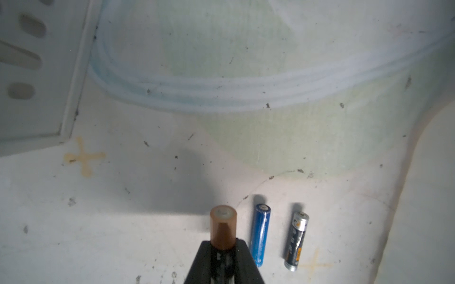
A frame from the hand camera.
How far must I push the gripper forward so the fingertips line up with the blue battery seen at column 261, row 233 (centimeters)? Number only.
1.2
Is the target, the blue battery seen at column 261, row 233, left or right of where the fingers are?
right
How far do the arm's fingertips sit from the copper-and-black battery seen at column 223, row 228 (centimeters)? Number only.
1.9
